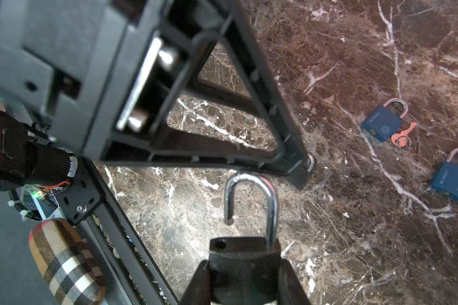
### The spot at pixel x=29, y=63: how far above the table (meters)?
Its height is 0.258 metres.

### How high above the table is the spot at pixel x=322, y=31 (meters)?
It's 0.000 metres up.

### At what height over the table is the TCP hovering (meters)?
The drop is 0.193 metres.

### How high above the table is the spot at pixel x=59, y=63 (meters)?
It's 0.256 metres up.

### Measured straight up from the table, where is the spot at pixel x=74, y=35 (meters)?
Its height is 0.259 metres.

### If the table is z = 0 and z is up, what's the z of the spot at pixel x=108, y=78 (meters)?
Its height is 0.253 metres.

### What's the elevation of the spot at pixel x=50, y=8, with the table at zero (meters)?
It's 0.263 metres up.

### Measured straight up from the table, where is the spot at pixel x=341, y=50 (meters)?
It's 0.000 metres up.

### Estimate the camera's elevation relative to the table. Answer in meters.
The camera is at 0.294 metres.

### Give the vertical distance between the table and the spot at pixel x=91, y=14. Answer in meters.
Its height is 0.261 metres.

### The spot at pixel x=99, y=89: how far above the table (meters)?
It's 0.252 metres up.

